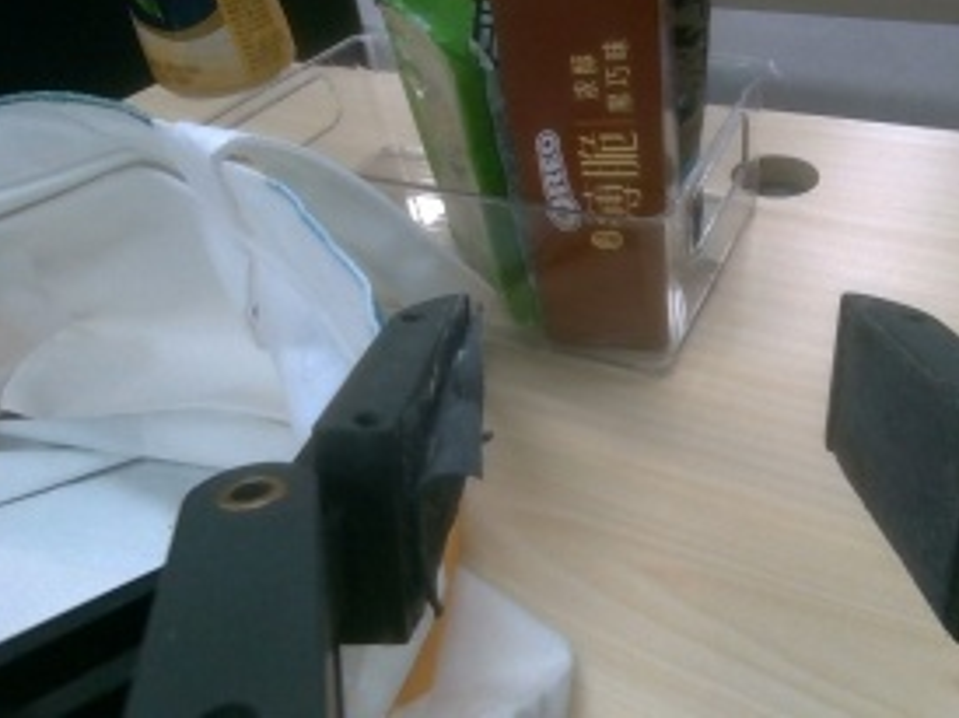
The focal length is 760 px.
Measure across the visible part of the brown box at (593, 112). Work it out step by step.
Actual span: about 5.5 cm
Edges: (509, 116), (669, 109)
Span in pixels = sqrt((669 - 509)^2 + (116 - 109)^2) = 160 px
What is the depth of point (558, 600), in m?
0.243
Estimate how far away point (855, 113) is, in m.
1.818
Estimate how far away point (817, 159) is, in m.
0.449
